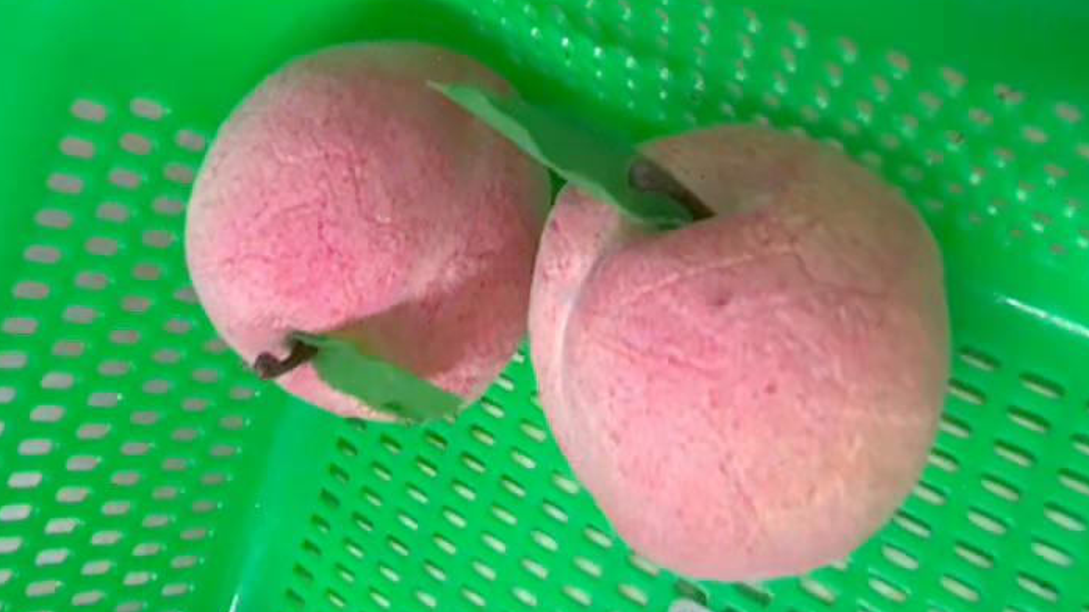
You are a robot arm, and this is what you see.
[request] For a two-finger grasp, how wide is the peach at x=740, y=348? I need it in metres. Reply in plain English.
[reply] My estimate is 0.068 m.
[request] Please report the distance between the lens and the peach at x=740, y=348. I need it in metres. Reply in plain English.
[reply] Maybe 0.158 m.
